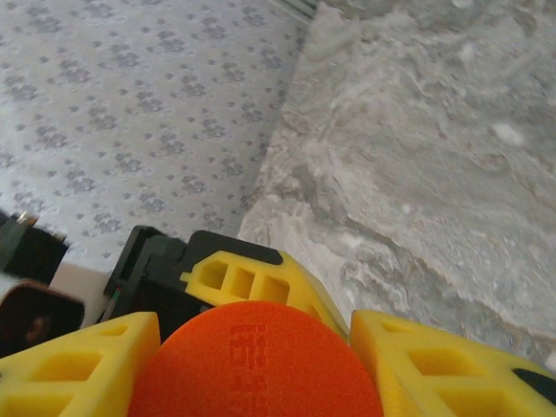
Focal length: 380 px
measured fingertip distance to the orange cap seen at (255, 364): 0.023 metres
